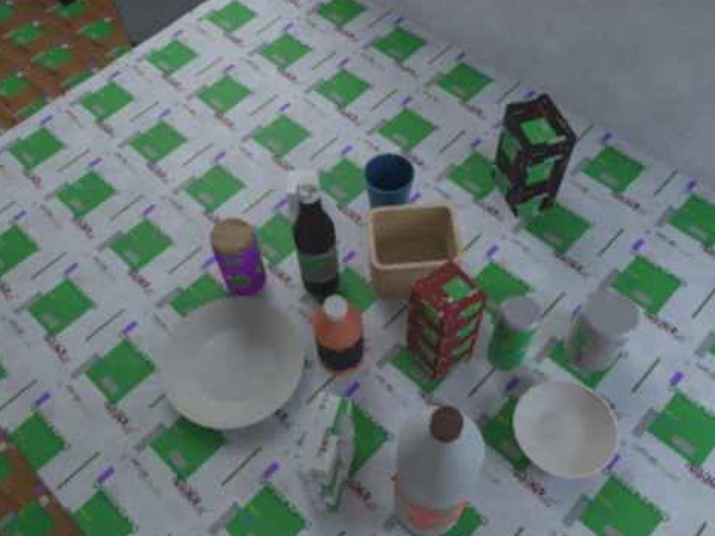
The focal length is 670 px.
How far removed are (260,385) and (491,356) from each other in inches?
13.10

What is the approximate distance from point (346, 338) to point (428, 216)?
26.3 centimetres

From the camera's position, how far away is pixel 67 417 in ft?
3.106

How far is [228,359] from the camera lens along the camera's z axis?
0.984 metres

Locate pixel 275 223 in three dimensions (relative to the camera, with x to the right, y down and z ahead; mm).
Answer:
(-137, -74, 1121)

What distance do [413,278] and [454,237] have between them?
0.283 ft

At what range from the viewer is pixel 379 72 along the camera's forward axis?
1306 mm

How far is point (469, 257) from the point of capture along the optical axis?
107.2cm

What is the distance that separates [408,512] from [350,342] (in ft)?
0.751

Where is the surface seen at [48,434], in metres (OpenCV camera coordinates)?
(-0.441, 0.238, 0.934)

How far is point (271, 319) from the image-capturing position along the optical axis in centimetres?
100.6

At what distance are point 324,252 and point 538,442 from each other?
0.390m

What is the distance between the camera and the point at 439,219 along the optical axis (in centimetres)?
104.6

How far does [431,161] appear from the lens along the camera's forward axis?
3.878ft

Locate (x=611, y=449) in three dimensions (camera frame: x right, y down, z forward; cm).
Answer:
(32.9, 23.6, 87.1)

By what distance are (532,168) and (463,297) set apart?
28.5 cm

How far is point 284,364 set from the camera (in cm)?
97.1

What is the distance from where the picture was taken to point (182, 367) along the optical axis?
97.3 cm
